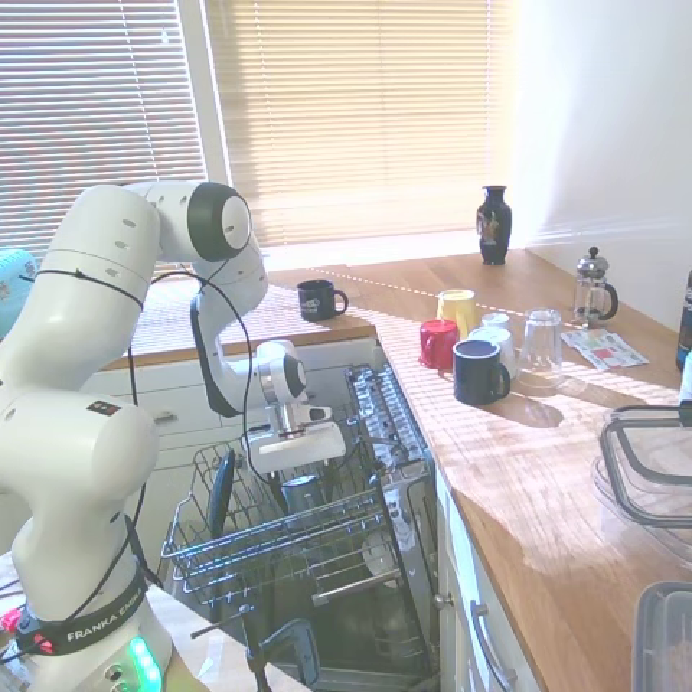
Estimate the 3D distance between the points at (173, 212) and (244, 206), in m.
0.088
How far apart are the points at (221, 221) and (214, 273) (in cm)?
16.4
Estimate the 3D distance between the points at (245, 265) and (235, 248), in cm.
12.8
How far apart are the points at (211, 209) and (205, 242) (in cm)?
4.2
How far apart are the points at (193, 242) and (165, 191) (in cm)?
7.5
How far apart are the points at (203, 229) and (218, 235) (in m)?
0.018
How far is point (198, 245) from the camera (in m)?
0.714
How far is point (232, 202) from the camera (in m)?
0.719
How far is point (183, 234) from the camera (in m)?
0.709
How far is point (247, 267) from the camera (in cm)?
86.8
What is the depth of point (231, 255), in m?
0.745
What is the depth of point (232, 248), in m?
0.734
